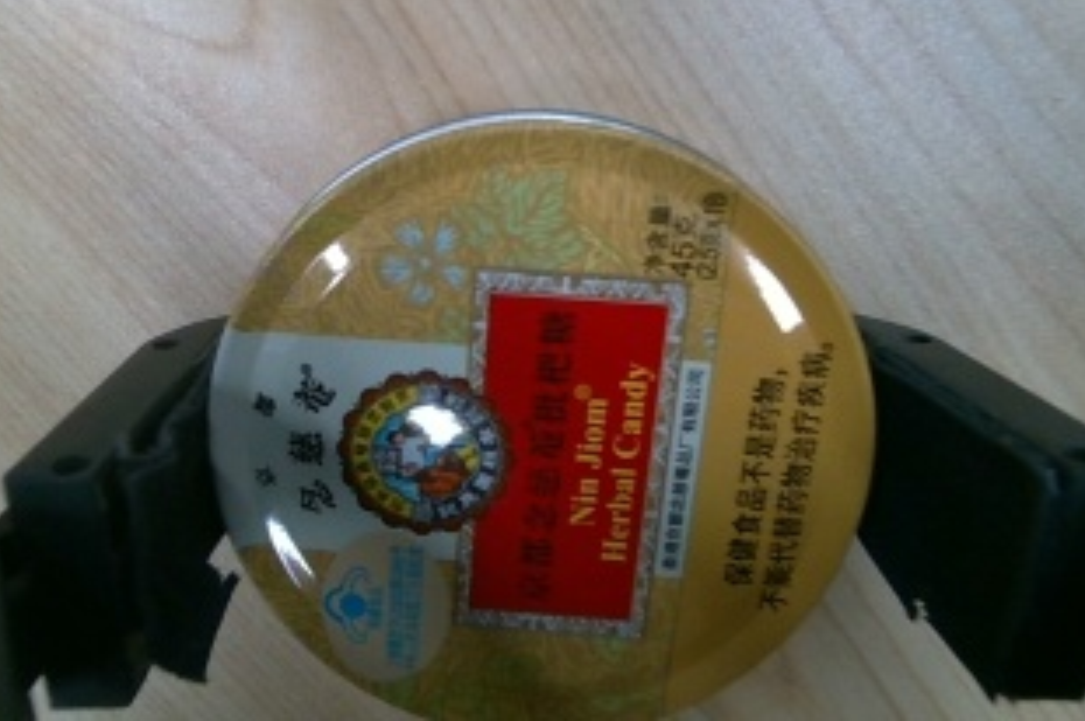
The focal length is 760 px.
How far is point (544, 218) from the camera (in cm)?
6.6
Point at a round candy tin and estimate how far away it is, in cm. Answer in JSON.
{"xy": [544, 397], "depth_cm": 6.8}
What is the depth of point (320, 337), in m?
0.07
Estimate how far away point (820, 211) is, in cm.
9.4
